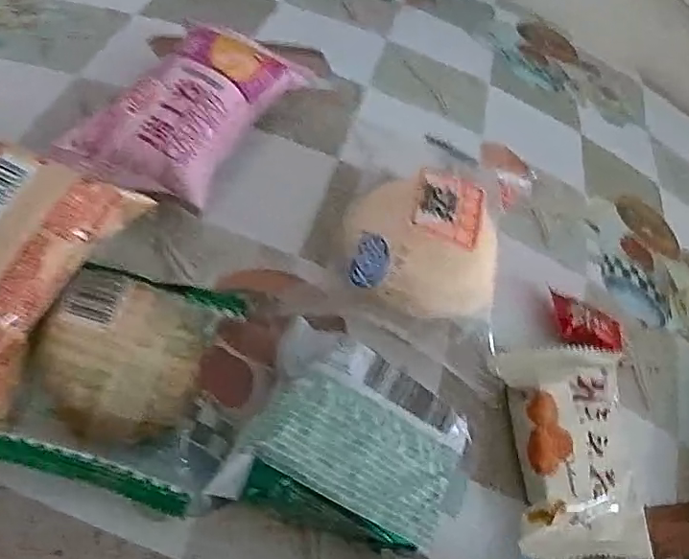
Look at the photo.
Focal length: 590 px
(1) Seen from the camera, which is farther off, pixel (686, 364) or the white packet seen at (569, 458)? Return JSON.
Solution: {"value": "pixel (686, 364)"}
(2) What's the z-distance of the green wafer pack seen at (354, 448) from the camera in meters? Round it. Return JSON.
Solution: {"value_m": 0.17}
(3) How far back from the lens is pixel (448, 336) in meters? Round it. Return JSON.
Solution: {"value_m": 0.23}
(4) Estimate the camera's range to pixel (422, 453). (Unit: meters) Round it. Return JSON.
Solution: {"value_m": 0.17}
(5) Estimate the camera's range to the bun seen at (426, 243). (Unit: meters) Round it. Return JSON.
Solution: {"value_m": 0.20}
